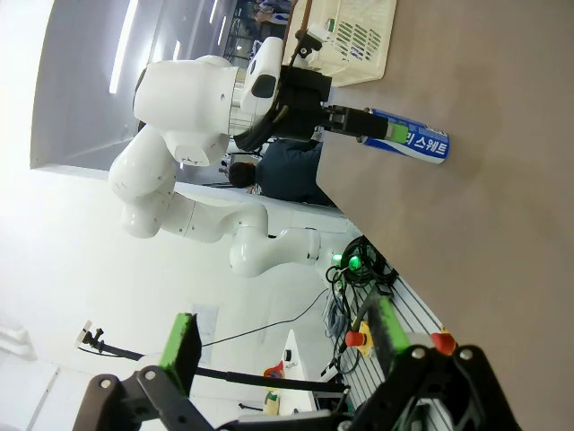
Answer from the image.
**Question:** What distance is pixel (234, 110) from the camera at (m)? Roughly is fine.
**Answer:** 0.35m

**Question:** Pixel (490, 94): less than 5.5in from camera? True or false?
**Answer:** false

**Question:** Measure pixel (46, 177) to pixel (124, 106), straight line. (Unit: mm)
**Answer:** 1659mm

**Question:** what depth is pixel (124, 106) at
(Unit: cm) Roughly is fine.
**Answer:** 296cm

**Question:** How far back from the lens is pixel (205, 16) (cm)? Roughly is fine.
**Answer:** 488cm

